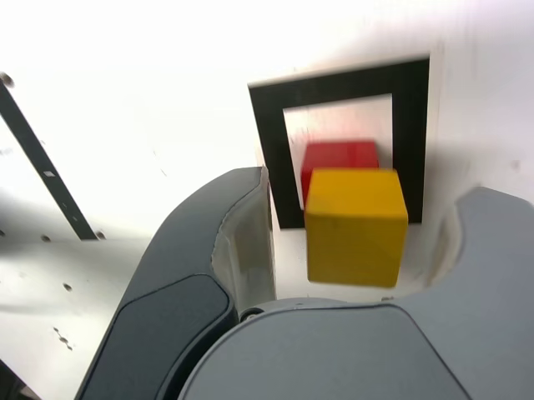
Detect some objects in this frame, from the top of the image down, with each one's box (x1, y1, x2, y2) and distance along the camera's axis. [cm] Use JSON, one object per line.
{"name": "black square frame", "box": [249, 57, 430, 229], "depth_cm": 17.3}
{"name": "red cube", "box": [300, 141, 379, 208], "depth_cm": 18.2}

